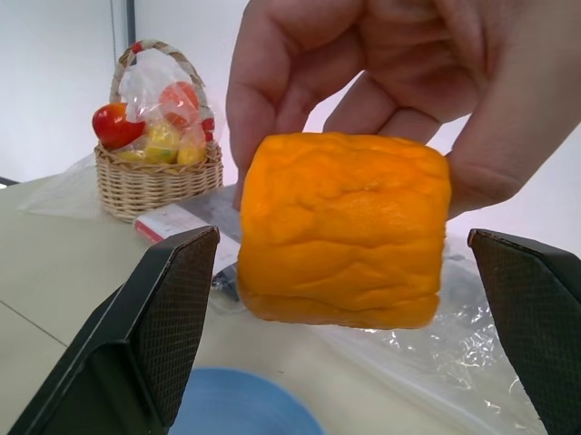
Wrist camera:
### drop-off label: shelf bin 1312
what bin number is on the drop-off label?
1312

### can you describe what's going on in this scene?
a hand is holding a wrinkly orange block between the two dark jaws of a gripper. below it is a pale table with part of a blue round item, some clear plastic and a small box. a wicker basket of colourful fruit sits further back against a white wall.

### Figure out whether the fruit at pixel 344,228 or the spot at 102,125 is nearer the camera. Answer in a sentence.
Comparing how far the spot at 102,125 and the fruit at pixel 344,228 are from the camera, the nearer is the fruit at pixel 344,228.

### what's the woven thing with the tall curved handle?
a wicker basket

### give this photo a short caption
a hand offering an orange block to a gripper

